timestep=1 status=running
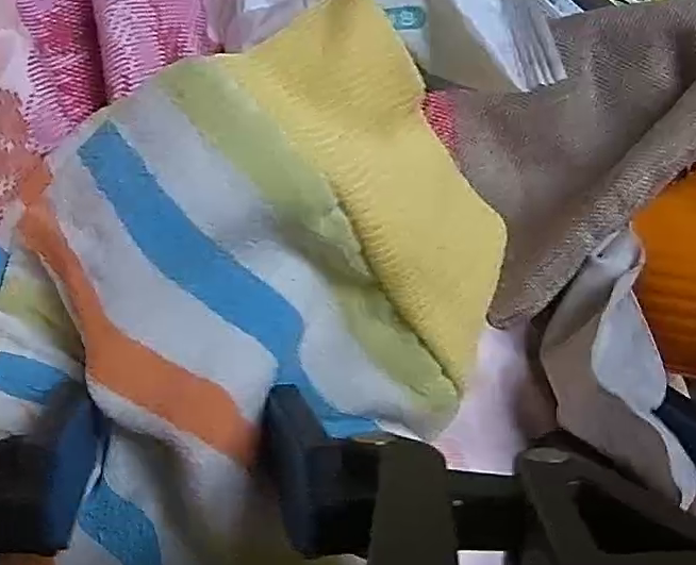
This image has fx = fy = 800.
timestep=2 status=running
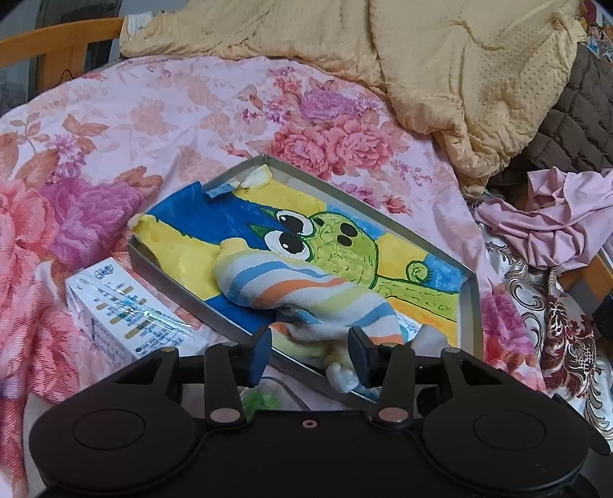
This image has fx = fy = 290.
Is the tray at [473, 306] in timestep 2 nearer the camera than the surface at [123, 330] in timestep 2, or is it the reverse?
The surface at [123, 330] in timestep 2 is the nearer one.

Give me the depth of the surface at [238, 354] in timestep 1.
It's roughly 13.9 cm from the lens.

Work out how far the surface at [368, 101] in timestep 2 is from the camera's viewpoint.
Maybe 57.7 cm.

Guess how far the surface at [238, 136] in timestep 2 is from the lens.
It's about 40.3 cm away.

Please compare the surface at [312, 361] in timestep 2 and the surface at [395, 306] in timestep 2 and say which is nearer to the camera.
Pretty sure it's the surface at [312, 361] in timestep 2.

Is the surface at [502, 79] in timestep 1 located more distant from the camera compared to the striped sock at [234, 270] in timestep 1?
Yep

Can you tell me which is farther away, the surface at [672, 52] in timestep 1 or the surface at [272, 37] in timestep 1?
Looks like the surface at [672, 52] in timestep 1.

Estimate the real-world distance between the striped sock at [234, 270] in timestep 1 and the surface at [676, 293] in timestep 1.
Looks like 12.5 cm.

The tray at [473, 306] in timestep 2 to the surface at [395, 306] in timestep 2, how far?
Close to 11.7 cm.

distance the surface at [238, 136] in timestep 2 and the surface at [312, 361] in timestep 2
35.6 cm

